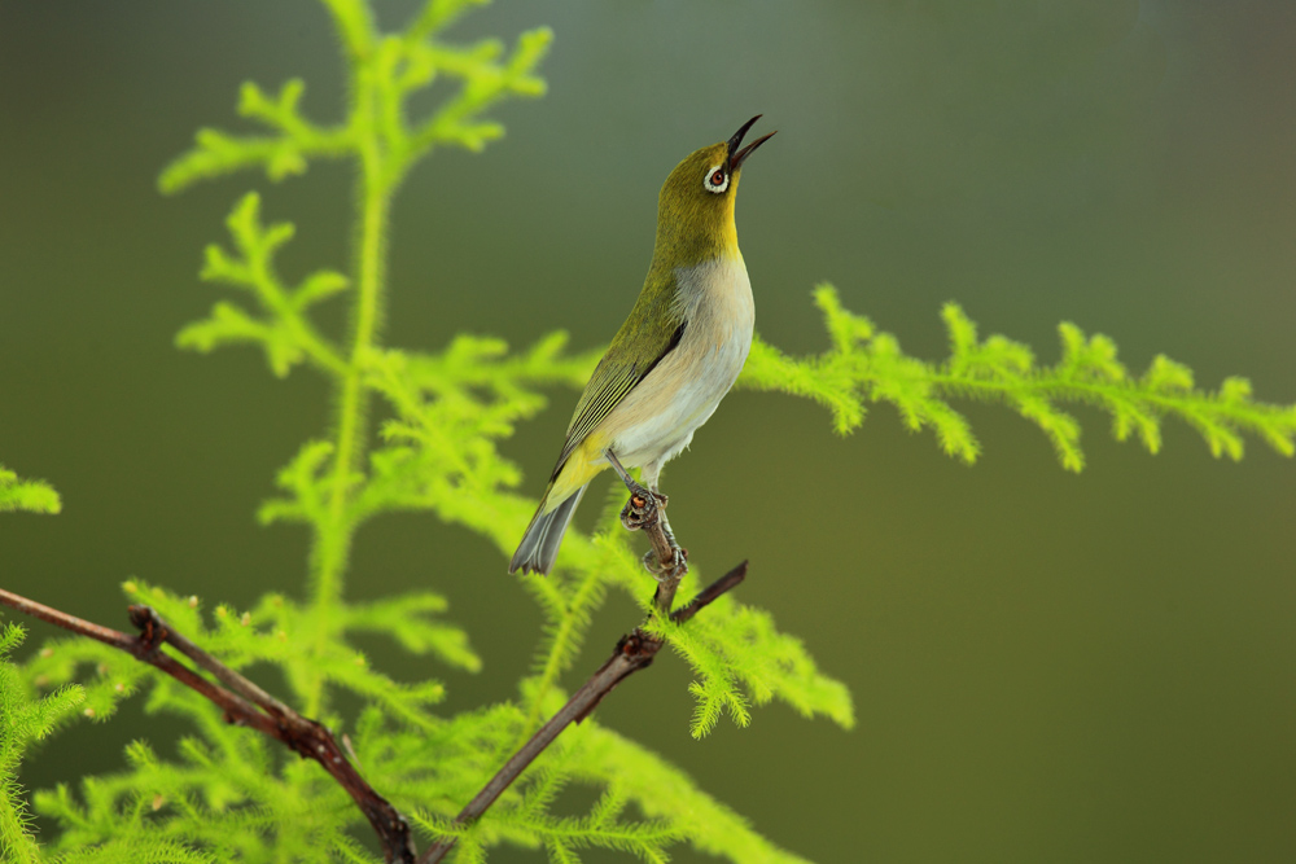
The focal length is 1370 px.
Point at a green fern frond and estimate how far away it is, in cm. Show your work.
Position in the image: (268, 295)
Edges: (226, 222), (329, 373)
Size in the image = √((329 − 226)² + (373 − 222)²) = 183 px
Real size ≈ 4.7 cm
Distance = focal length × real size / size in the image = 1370 × 4.7 / 183 = 35.2 cm
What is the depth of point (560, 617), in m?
0.28
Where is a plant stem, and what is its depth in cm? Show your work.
Position in the image: (357, 363)
Edges: (320, 710), (367, 57)
Size in the image = √((367 − 320)² + (710 − 57)²) = 655 px
Real size ≈ 15.3 cm
Distance = focal length × real size / size in the image = 1370 × 15.3 / 655 = 32.0 cm
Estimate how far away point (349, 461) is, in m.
0.32
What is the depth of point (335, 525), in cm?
32.9
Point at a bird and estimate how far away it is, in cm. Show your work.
Position in the image: (660, 351)
Edges: (547, 573), (757, 114)
Size in the image = √((757 − 547)² + (573 − 114)²) = 505 px
Real size ≈ 10.1 cm
Distance = focal length × real size / size in the image = 1370 × 10.1 / 505 = 27.4 cm
